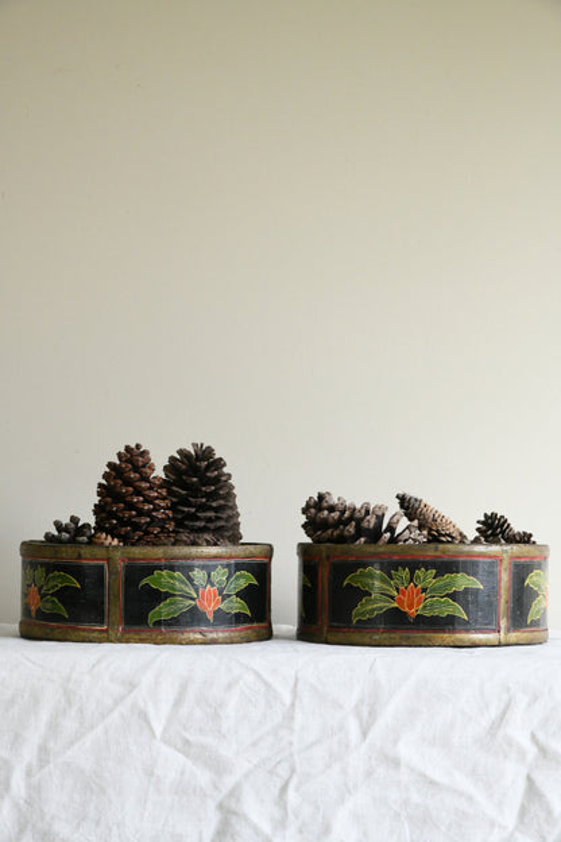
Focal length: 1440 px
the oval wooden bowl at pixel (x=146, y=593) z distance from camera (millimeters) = 1381
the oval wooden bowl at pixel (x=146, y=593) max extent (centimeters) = 24.0
